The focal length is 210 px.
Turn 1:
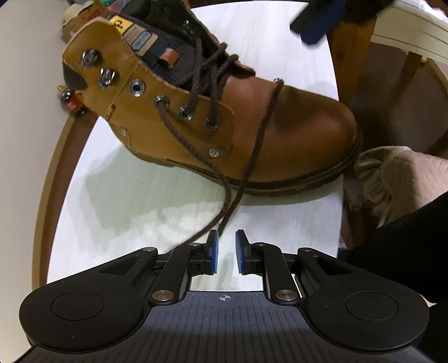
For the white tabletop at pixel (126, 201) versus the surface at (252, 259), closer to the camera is the surface at (252, 259).
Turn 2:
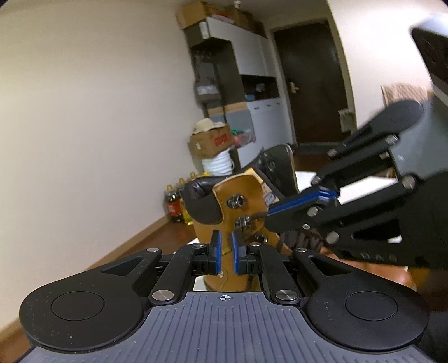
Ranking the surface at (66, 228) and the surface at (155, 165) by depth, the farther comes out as the surface at (155, 165).
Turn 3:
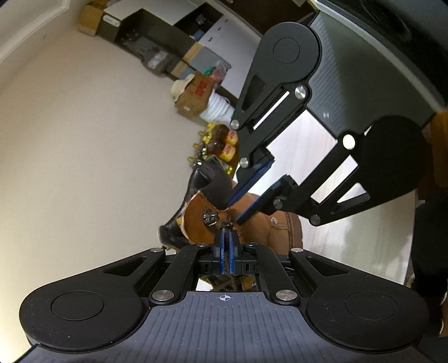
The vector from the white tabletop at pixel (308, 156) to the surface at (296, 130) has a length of 7.9 centimeters.
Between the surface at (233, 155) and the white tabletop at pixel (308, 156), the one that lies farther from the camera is the surface at (233, 155).
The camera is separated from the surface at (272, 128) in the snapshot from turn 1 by 15.4 centimeters.
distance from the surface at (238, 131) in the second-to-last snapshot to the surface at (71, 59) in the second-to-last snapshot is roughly 204.8 centimeters
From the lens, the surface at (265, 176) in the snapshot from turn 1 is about 17.1 centimeters away.
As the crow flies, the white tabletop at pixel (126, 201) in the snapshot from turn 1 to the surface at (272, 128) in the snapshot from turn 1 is 18.6 centimeters.
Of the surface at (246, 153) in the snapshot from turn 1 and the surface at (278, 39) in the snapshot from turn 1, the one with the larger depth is the surface at (278, 39) in the snapshot from turn 1.
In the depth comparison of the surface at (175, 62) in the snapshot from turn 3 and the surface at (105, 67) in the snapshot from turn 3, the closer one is the surface at (105, 67) in the snapshot from turn 3.
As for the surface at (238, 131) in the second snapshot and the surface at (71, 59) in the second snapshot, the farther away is the surface at (238, 131) in the second snapshot.
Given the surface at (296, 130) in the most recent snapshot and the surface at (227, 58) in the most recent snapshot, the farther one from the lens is the surface at (227, 58) in the most recent snapshot.
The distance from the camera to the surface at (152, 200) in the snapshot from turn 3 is 184.4 centimeters.
